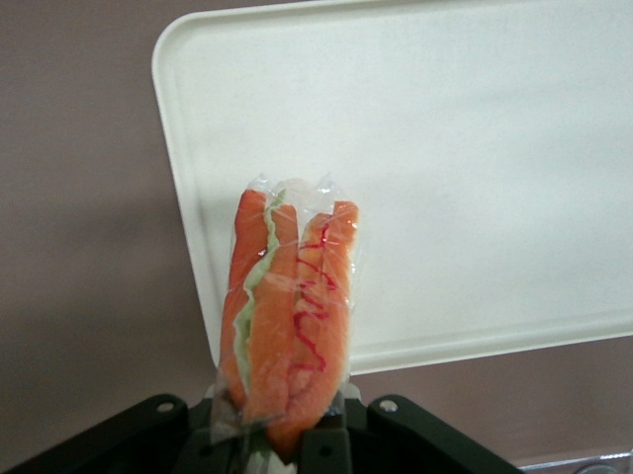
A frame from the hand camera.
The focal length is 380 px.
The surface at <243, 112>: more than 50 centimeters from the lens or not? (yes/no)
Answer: No.
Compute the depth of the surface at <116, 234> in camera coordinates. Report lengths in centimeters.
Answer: The surface at <116, 234> sits about 27.5 centimeters away.
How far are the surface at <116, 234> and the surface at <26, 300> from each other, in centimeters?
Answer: The distance is about 8.7 centimeters.
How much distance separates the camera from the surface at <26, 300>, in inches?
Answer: Around 11.1 inches.
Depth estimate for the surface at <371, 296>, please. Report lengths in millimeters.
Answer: Maybe 300 millimeters.
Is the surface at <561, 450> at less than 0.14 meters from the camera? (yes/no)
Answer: No.
